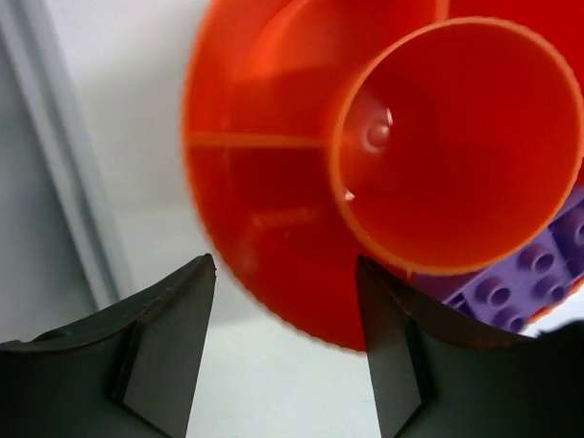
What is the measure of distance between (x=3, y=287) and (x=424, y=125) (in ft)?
0.842

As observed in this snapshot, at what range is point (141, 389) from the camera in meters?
0.084

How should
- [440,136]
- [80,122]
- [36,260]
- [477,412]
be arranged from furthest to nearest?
[36,260]
[80,122]
[440,136]
[477,412]

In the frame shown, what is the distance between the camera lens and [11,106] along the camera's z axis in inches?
8.18

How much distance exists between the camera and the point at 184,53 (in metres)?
0.194

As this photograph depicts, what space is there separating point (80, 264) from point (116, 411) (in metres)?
0.187

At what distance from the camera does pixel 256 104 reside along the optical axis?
18.3cm

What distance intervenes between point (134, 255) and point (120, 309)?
13.7 centimetres

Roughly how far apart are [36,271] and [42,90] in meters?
0.108

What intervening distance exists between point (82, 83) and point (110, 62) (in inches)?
0.75

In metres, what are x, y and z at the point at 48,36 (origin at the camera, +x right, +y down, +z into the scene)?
(-0.124, -0.093, 0.192)

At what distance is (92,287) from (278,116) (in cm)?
15.0

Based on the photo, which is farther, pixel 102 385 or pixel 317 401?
pixel 317 401

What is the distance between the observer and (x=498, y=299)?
0.130 m

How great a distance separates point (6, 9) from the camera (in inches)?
7.58

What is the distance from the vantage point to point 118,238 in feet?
0.714

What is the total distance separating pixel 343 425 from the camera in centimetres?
24.8

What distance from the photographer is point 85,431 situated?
6.6 cm

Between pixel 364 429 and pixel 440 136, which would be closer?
pixel 440 136

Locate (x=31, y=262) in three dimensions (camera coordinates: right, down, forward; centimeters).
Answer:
(-15.9, 2.7, 23.1)

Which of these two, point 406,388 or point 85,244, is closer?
point 406,388

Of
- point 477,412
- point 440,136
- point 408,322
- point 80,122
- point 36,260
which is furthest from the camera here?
point 36,260

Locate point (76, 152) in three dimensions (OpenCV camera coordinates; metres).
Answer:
(-0.118, -0.037, 0.207)
